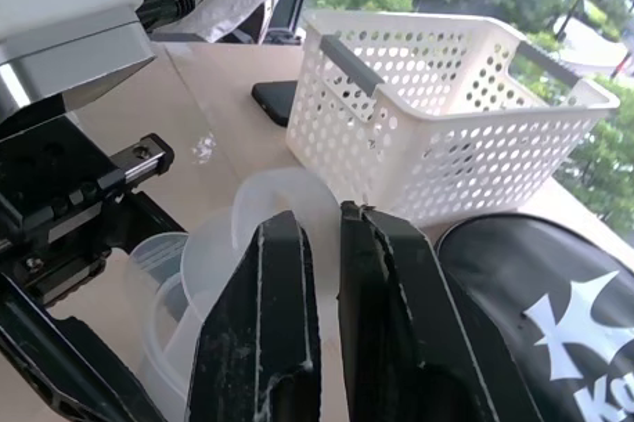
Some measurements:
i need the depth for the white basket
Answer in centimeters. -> 35.8
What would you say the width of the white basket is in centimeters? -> 24.3
